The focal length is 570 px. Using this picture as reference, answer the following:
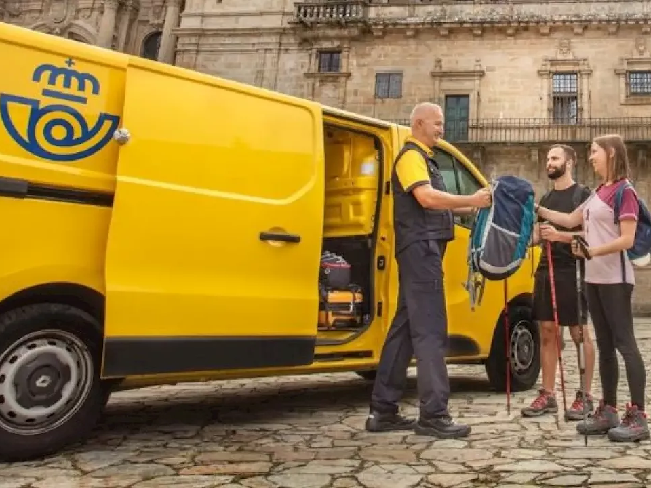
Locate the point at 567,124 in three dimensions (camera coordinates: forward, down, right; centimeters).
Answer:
(2557, -537, 1086)

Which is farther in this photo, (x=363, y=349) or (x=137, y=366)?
(x=363, y=349)

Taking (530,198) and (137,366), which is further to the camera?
(530,198)

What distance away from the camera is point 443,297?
157 inches

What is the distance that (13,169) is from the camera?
3061mm

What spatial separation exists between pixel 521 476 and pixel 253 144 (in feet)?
8.56

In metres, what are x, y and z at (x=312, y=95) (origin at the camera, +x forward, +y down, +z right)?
(28.14, -7.30, -0.61)

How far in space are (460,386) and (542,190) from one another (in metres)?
20.3

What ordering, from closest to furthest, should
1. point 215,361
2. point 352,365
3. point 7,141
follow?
point 7,141 → point 215,361 → point 352,365

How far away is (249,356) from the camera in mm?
3822

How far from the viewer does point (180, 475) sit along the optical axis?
2.97 metres

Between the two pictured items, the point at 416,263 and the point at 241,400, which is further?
the point at 241,400

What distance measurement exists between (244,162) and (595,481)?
276 centimetres

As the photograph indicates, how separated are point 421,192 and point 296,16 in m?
26.9

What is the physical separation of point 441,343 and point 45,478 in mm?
2480

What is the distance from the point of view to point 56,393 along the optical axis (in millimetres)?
3272

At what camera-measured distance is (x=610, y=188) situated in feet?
13.1

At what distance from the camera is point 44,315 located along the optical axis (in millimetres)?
3193

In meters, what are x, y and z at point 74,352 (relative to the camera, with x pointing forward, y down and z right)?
(3.36, 0.63, -1.46)

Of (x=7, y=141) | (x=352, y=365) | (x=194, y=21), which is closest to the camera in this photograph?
(x=7, y=141)

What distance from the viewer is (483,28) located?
26.7m

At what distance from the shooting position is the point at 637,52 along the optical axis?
2566 cm

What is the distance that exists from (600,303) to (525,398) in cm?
173
